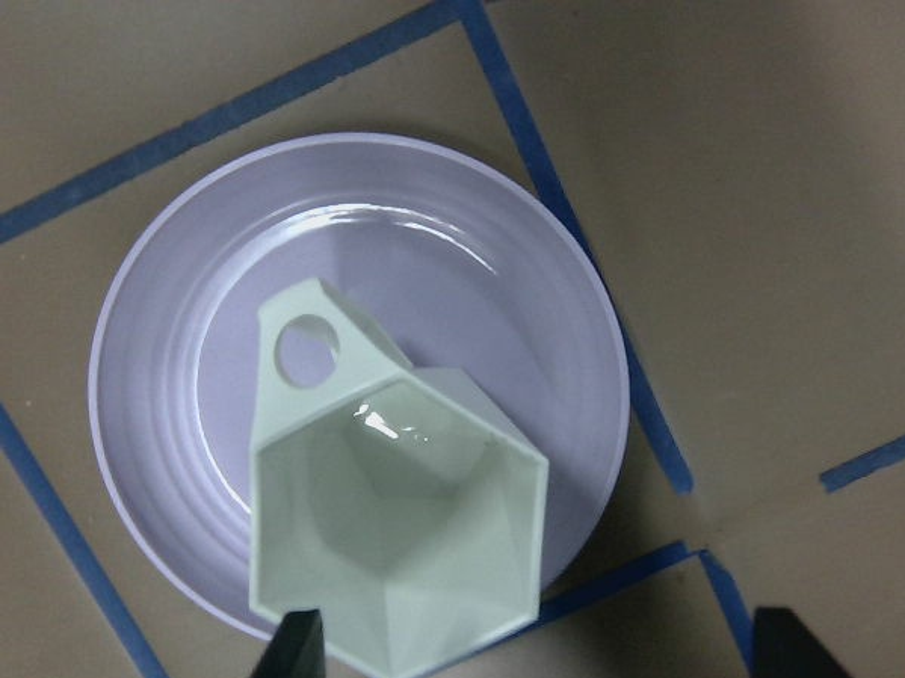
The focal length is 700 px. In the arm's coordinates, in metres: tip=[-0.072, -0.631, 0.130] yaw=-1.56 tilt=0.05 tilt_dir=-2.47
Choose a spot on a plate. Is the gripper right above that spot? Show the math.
Plate: at (478, 283)
Spot straight below the gripper: (530, 565)
Error right in the image ≈ -0.011 m
Error up in the image ≈ 0.072 m
Image right, in the arm's axes = (cos(yaw), sin(yaw)) = (cos(-1.56), sin(-1.56)) = (0.011, -1.000)
Image up, in the arm's axes = (-sin(yaw), cos(yaw)) = (1.000, 0.011)
Move = error right × image right + error up × image up = -0.011 × (0.011, -1.000) + 0.072 × (1.000, 0.011) = (0.072, 0.012) m
New position = tip + move = (-0.072, -0.631) + (0.072, 0.012) = (0.000, -0.619) m
Distance to move = √(0.072² + 0.012²) = 0.073 m
Lined up (within 0.02 m)? 0.073 ≥ 0.02, so no
